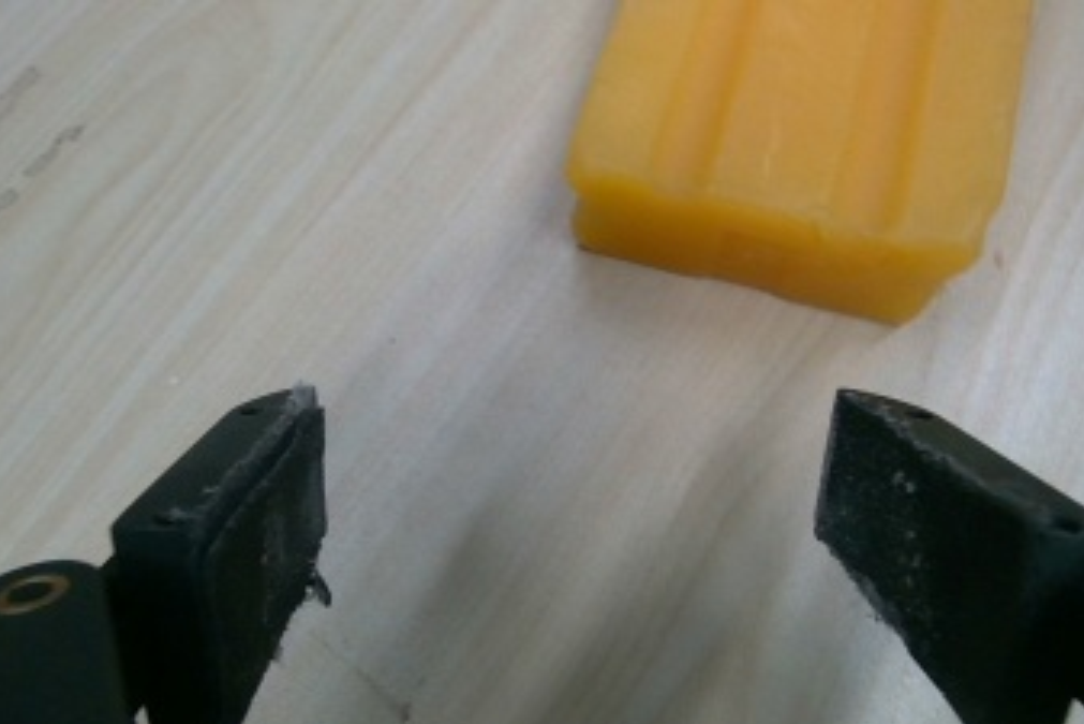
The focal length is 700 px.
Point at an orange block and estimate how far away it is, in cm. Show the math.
Location: (802, 136)
Opposite edges: (582, 102), (1008, 169)
Span in the image = sqrt((1008 - 582)**2 + (169 - 102)**2) = 431 px
Physical span ~ 7.2 cm
Distance = focal length * physical span / span in the image = 700 * 7.2 / 431 = 11.7 cm
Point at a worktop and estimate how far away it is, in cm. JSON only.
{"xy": [152, 194], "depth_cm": 17.0}
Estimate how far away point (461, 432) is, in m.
0.141
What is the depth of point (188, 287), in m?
0.160
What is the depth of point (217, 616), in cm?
6.6
